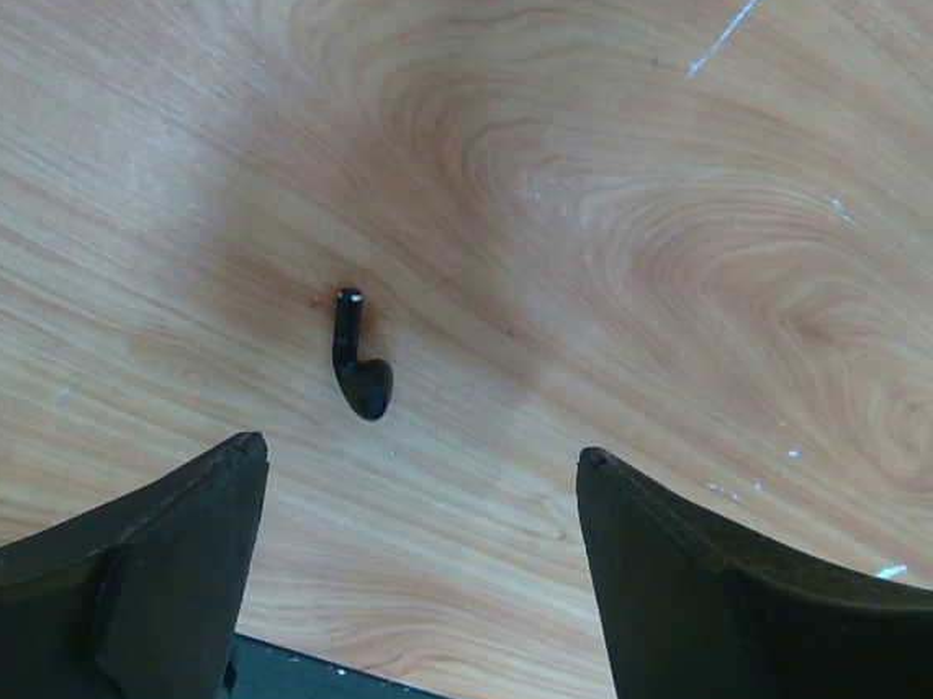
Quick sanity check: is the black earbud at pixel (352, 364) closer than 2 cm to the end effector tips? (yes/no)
no
